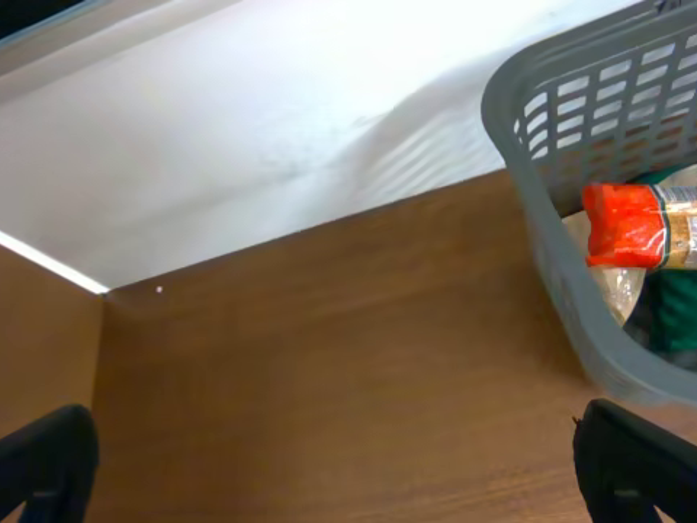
camera range to the spot at pixel <523, 464>:
50.2 cm
the spot at pixel <388, 201> distance from lens:
70.5 cm
lens-to-spot at pixel <359, 228> distance:
70.6 cm
the spot at pixel <45, 80> vs the spot at pixel <196, 426> closest:
the spot at pixel <45, 80>
distance from camera to the spot at pixel <95, 493>:
64.7 cm
